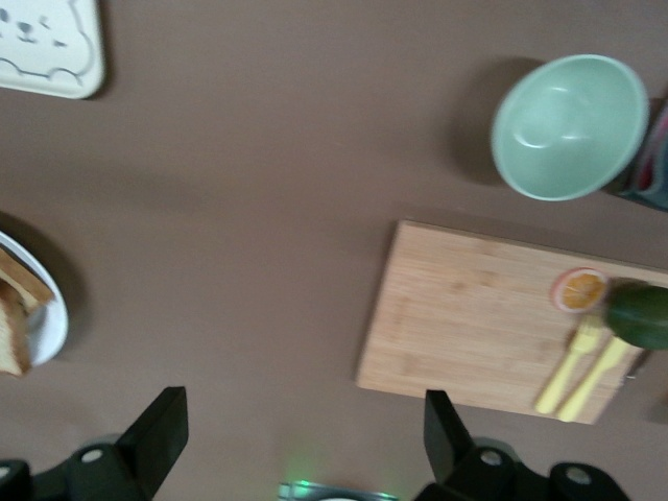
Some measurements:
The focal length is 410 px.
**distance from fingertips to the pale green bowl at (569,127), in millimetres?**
~351 mm

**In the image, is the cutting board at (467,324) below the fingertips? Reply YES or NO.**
NO

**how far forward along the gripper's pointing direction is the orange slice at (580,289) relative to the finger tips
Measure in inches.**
~10.9 in

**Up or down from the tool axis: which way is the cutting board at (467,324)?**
down

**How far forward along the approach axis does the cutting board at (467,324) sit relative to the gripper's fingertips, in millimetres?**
~307 mm

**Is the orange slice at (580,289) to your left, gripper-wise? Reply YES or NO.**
NO

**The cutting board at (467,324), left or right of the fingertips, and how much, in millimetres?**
168 mm to the right

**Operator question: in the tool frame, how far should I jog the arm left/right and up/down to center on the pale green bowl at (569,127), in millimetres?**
228 mm to the right / 150 mm up

